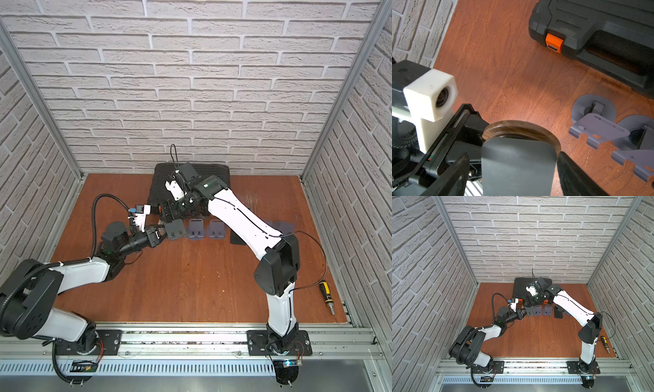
* **range to the flat grey plate located at (517,168):** 87 mm
